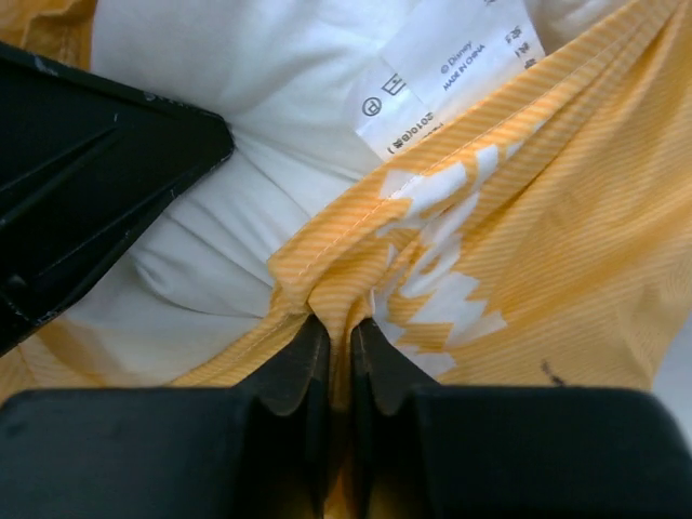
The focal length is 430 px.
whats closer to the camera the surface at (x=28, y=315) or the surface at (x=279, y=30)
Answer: surface at (x=28, y=315)
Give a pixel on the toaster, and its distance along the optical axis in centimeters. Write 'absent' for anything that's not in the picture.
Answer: absent
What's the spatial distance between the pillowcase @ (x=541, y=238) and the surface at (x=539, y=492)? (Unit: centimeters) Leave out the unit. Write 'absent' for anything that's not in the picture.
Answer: 12.3
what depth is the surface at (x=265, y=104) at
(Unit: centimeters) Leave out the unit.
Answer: 13.1
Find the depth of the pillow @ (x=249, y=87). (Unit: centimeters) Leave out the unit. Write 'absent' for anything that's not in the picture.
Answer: 12.7
